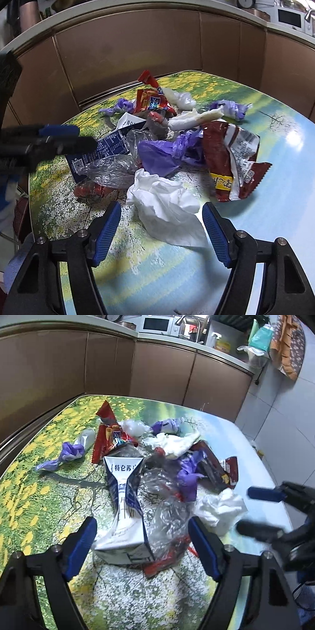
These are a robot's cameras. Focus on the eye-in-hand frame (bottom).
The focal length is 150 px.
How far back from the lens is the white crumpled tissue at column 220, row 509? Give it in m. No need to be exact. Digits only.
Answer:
0.15
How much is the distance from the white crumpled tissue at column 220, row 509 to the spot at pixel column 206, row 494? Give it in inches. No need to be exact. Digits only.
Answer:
3
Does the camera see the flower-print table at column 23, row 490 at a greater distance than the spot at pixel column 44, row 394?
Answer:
Nope.
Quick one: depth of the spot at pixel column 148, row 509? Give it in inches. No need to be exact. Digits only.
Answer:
7
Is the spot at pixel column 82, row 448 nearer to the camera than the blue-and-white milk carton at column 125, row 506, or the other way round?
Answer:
blue-and-white milk carton at column 125, row 506
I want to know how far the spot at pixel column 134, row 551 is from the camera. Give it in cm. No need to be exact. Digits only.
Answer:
10
